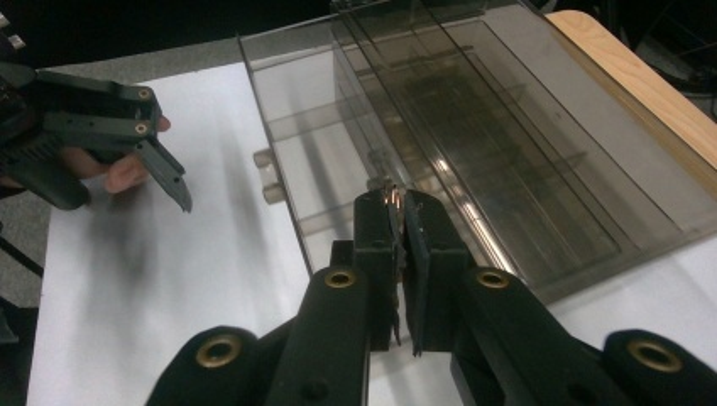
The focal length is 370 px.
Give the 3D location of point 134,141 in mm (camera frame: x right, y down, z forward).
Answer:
(-119, -33, 194)

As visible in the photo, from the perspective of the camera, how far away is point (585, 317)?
0.245 metres

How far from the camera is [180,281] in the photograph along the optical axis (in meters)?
0.258

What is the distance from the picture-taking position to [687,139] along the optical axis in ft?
1.156

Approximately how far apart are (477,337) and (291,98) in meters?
0.327

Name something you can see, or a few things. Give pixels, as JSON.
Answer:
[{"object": "box", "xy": [472, 144]}]

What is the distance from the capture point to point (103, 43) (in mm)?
1182

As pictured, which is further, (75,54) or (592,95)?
(75,54)

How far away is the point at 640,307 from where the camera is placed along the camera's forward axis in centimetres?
24.8

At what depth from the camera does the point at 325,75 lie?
369 mm

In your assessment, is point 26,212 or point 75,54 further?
point 75,54

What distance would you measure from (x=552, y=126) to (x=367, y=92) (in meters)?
0.141

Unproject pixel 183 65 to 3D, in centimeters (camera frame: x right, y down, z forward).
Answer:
(-62.9, -49.7, 132.0)

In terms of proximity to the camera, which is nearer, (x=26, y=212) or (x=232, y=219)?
(x=232, y=219)

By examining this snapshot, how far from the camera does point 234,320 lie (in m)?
0.245

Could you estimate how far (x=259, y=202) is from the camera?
0.293 m

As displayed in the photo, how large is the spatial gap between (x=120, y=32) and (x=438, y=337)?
57.15 inches

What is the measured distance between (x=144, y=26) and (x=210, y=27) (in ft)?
0.652
